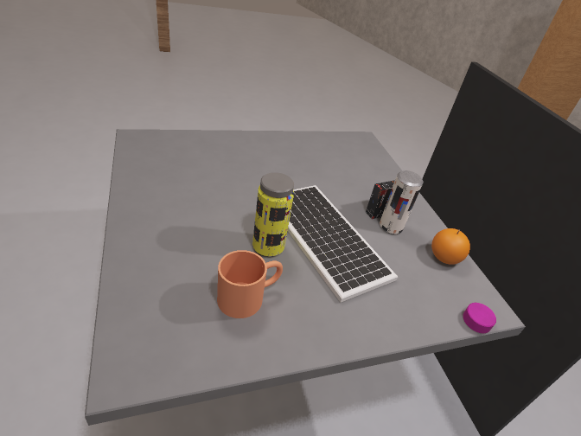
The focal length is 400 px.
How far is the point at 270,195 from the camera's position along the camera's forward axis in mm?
652

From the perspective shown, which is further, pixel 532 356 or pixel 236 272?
pixel 532 356

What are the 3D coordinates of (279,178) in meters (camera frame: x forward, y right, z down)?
(0.673, -0.018, -0.066)

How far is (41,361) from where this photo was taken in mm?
1222

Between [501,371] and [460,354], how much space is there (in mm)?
171

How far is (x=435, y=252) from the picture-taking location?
2.558 feet

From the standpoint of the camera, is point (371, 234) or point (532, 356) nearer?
point (371, 234)

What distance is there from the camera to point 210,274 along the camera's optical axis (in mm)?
694

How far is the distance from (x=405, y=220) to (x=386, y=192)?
0.070m

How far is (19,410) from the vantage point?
1.113 m

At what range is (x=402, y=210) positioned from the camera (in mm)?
797

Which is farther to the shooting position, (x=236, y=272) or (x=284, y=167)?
(x=284, y=167)

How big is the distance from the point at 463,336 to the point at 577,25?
165.8 centimetres

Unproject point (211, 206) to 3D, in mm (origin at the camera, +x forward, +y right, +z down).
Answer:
(833, -163, -24)

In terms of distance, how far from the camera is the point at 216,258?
725 mm

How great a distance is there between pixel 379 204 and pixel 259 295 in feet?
1.185

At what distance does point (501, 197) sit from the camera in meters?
1.065
